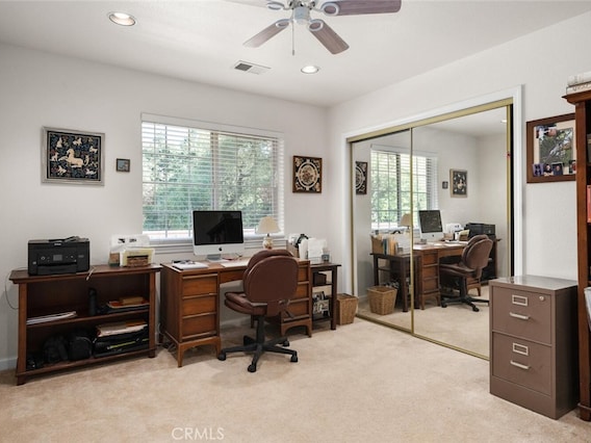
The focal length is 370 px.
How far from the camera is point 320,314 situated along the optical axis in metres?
4.04

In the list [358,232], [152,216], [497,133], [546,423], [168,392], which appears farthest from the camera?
[358,232]

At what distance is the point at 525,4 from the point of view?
2435mm

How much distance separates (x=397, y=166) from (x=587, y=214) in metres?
2.02

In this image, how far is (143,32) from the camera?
2.85m

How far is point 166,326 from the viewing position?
11.4 feet

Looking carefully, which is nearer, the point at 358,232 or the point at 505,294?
the point at 505,294

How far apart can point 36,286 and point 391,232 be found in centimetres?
348

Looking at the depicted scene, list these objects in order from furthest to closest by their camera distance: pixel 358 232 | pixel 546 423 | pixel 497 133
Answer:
1. pixel 358 232
2. pixel 497 133
3. pixel 546 423

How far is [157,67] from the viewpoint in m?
3.52

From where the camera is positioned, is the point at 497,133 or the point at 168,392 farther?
the point at 497,133

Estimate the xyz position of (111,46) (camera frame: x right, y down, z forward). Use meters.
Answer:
(-1.52, -1.46, 3.09)

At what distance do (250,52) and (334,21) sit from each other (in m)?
0.84

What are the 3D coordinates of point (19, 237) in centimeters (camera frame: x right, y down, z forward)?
(-230, 13, 310)

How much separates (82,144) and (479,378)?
3.85 meters

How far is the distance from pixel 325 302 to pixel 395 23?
108 inches

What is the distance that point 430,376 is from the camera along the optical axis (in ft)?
9.24

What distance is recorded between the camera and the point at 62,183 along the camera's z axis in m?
3.26

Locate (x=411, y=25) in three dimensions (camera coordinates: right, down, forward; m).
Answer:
(0.86, -1.44, 2.71)

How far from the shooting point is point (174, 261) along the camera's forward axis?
3684 mm

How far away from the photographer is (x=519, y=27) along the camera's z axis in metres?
2.73

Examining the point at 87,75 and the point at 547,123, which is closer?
the point at 547,123

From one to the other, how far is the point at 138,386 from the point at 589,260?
3.13 m
